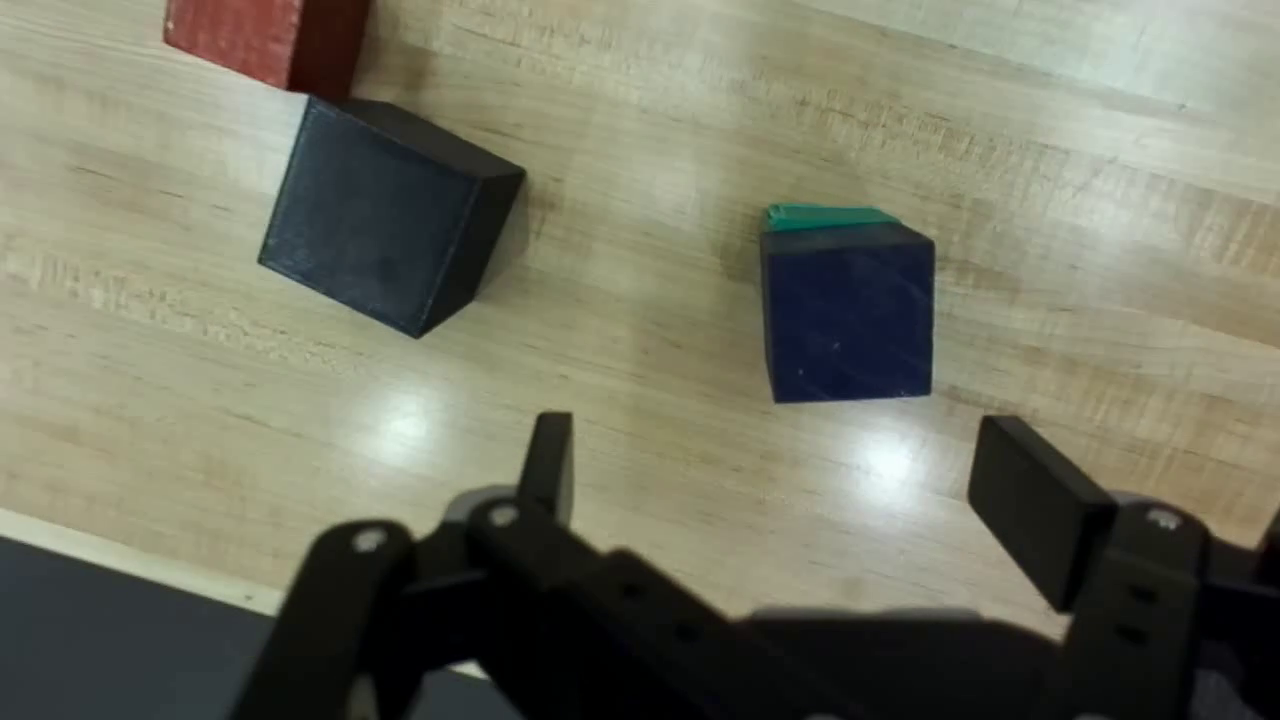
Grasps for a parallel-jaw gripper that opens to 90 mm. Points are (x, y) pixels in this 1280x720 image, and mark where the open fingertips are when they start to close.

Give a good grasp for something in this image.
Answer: [[734, 313], [943, 298]]

